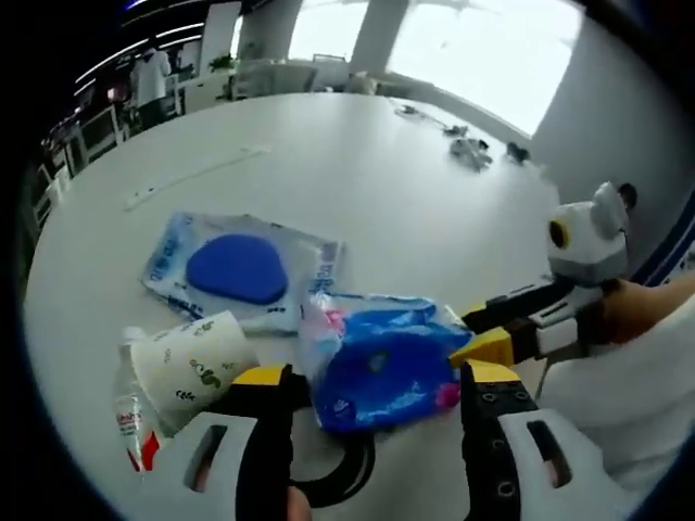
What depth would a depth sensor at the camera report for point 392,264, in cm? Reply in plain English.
Around 26.2cm.
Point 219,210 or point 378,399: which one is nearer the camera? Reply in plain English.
Point 378,399 is closer to the camera.
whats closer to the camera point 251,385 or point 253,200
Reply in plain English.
Point 251,385 is closer.
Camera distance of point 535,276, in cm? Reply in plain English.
It's 33.2cm away.
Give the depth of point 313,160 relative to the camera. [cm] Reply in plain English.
It's roughly 37.9cm from the lens.
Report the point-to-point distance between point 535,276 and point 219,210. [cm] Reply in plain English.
roughly 50.7cm
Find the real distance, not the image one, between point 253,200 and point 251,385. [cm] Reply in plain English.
Approximately 26.5cm.
